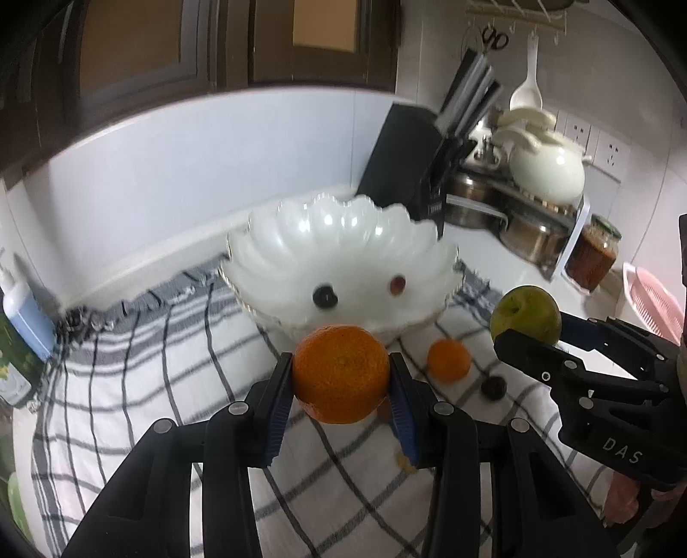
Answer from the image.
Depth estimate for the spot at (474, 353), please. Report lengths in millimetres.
271 mm
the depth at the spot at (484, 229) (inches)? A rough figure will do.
20 in
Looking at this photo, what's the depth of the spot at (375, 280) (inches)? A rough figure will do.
14 in
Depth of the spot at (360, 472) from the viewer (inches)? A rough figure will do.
7 in
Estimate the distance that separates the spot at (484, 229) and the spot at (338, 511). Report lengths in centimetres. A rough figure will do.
57 cm
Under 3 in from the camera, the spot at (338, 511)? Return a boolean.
false
